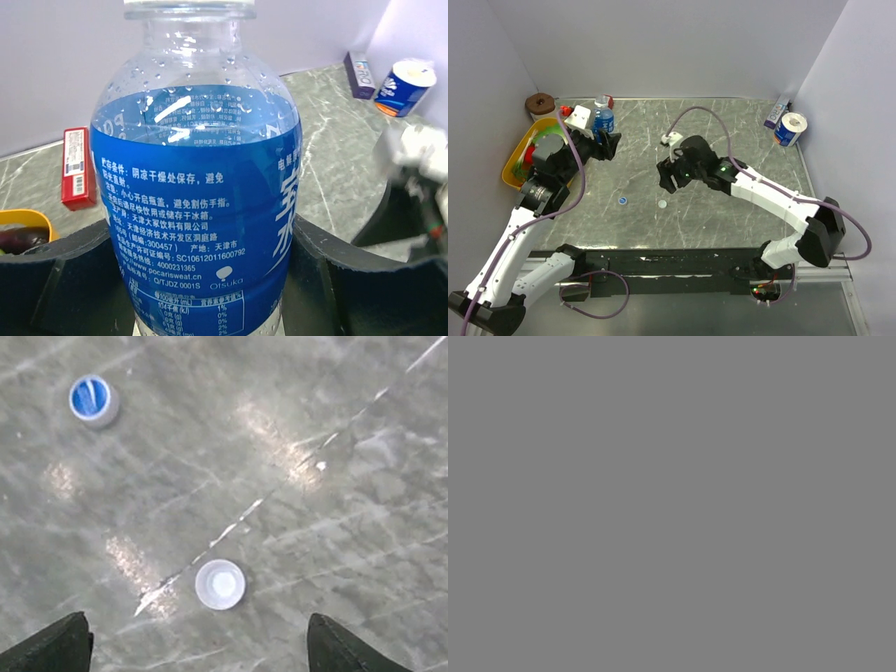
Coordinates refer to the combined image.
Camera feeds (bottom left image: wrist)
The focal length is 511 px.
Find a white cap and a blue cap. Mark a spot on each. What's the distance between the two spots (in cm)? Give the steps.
White cap: at (220, 584), depth ≈ 31.9 cm
Blue cap: at (92, 400), depth ≈ 33.1 cm
Offset in the image plane ≈ 14.6 cm
Depth offset = 33.1 - 31.9 = 1.2 cm
Straight-line distance = √(offset in the image plane² + depth offset²) = √(14.6² + 1.2²) = 14.6 cm
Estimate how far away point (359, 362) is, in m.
0.32
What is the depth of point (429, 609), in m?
0.31
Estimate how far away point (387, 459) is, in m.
0.31
